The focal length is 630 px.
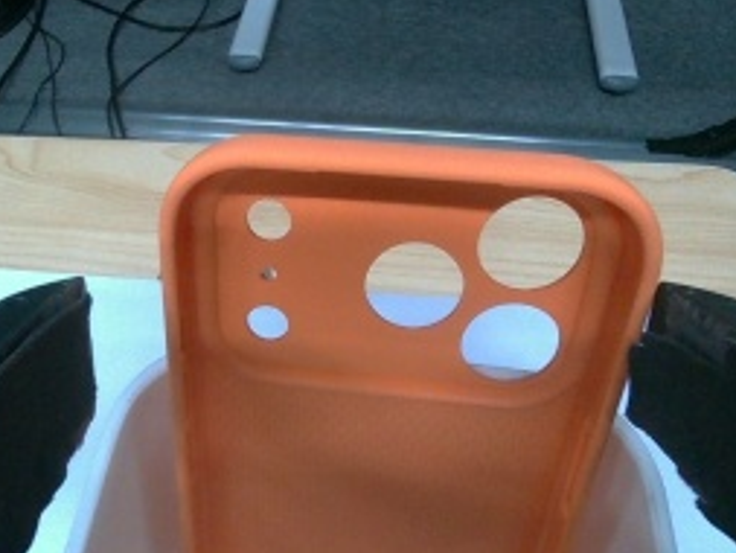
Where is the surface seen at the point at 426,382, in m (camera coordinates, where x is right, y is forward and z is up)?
(0.010, 0.116, -0.019)

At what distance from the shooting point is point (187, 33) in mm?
1356

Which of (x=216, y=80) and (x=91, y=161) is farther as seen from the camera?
(x=216, y=80)

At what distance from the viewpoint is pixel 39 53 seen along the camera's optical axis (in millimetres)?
1301

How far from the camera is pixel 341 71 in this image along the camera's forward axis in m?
1.30

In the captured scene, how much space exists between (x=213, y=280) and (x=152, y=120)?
120.7cm

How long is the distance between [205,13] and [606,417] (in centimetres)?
149.7

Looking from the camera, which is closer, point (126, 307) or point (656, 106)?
point (126, 307)

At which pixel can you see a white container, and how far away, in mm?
(661, 528), 114 mm

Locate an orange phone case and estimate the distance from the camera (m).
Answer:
[382, 455], 0.122 m

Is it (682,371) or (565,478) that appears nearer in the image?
(682,371)

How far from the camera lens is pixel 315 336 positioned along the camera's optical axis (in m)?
0.11

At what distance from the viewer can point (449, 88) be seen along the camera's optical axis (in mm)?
1286

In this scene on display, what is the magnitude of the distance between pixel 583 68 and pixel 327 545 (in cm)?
137.1

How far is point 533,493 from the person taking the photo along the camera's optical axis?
0.12 metres

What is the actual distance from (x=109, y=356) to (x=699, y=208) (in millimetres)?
268

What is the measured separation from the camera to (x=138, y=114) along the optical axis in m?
1.21

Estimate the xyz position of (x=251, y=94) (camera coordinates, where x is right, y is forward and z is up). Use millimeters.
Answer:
(-236, 1253, 366)

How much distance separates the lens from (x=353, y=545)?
13.2 centimetres
